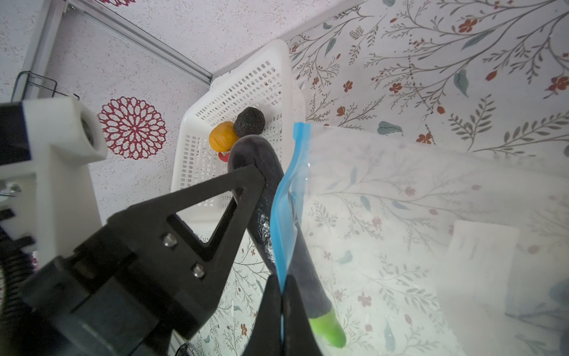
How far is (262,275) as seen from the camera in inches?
14.68

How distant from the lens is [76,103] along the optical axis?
4.29 inches

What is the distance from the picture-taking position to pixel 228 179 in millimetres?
122

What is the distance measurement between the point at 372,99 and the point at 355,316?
0.924 feet

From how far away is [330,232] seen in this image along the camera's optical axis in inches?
11.82

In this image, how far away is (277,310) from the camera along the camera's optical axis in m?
0.070

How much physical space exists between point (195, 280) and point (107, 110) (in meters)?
0.658

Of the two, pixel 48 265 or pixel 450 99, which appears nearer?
pixel 48 265

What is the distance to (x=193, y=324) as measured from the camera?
9.5 centimetres

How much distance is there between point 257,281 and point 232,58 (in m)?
0.588

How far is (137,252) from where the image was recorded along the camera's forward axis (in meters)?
0.088

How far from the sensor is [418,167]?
0.241m

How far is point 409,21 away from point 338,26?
0.397ft

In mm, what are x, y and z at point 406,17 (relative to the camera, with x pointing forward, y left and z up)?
(281, -176, 206)

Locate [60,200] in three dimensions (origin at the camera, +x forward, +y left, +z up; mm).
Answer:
(100, 113, -13)

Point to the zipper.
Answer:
(292, 172)

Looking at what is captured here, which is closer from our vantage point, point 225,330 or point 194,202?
point 194,202

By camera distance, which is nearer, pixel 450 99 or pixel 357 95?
pixel 450 99
